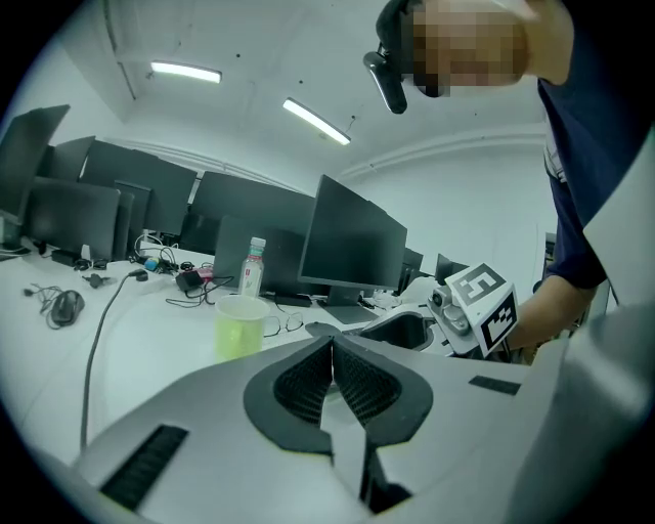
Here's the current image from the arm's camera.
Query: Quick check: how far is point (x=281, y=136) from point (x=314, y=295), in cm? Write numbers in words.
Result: three hundred seventy-nine centimetres
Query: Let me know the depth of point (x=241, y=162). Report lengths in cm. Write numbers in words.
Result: two hundred fifty-seven centimetres
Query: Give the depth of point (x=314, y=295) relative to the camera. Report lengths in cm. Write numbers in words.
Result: sixty-five centimetres
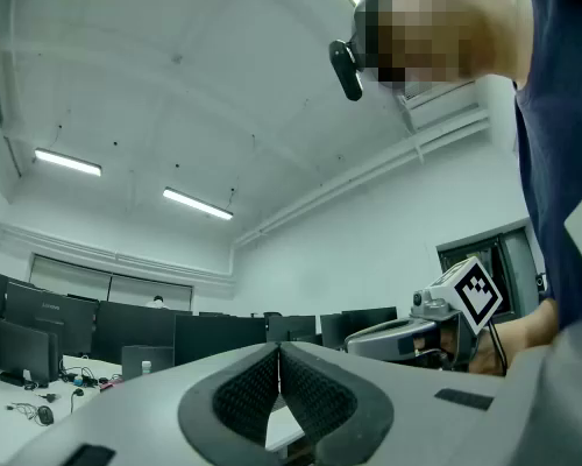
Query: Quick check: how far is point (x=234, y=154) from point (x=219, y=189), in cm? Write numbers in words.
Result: eighty-seven centimetres
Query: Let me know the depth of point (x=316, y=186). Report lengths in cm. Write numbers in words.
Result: three hundred twenty-seven centimetres
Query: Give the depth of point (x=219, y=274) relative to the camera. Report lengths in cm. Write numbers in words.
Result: three hundred sixty-seven centimetres
